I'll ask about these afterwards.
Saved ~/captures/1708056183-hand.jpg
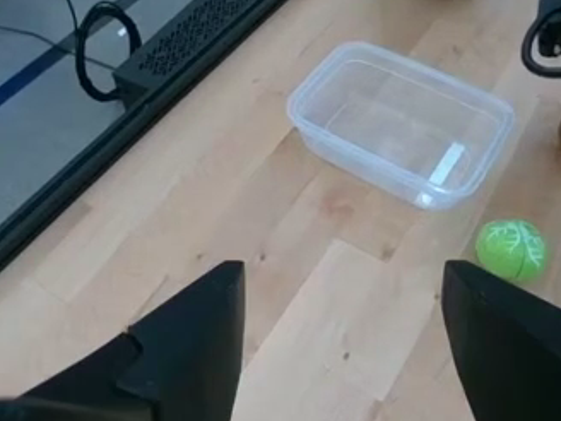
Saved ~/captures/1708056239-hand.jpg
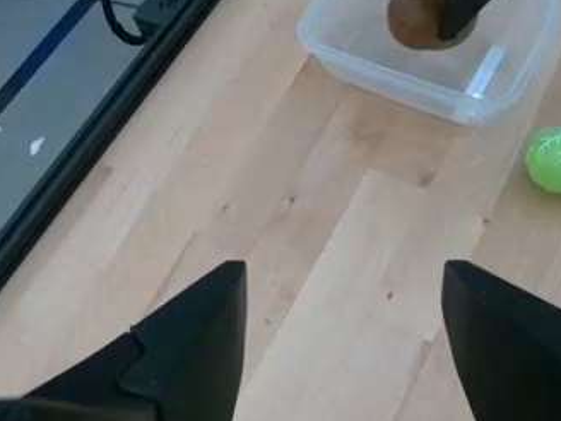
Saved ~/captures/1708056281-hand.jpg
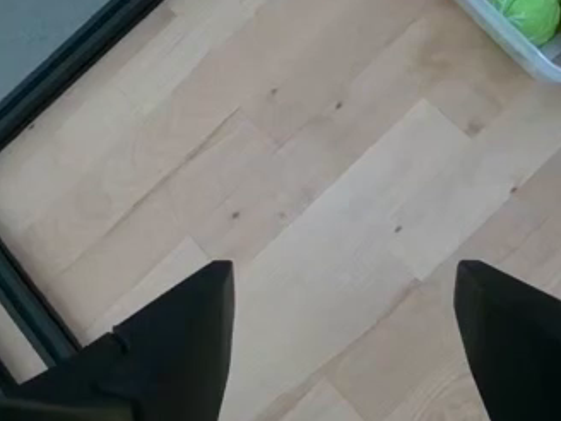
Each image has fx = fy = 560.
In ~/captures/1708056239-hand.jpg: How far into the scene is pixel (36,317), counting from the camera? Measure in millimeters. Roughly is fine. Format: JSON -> {"result_mm": 413}
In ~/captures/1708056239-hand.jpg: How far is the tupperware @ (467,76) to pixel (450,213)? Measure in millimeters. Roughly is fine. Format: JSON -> {"result_mm": 119}
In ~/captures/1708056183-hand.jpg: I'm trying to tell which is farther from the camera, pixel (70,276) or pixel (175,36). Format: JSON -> {"result": "pixel (175,36)"}
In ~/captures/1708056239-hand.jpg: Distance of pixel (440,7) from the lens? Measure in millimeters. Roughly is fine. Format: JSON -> {"result_mm": 367}
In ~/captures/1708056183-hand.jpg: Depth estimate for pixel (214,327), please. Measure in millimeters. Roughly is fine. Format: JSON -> {"result_mm": 80}
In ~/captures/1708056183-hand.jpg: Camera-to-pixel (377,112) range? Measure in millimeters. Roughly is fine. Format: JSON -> {"result_mm": 525}
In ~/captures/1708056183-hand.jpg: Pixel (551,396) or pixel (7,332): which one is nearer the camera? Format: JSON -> {"result": "pixel (551,396)"}
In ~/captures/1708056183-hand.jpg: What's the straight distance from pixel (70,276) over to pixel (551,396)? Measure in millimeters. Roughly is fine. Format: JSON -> {"result_mm": 419}
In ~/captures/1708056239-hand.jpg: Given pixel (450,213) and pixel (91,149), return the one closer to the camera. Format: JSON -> {"result": "pixel (450,213)"}
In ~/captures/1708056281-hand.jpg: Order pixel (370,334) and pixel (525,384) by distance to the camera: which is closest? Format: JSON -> {"result": "pixel (525,384)"}
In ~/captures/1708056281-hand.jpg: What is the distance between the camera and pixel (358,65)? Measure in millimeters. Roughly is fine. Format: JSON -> {"result_mm": 411}
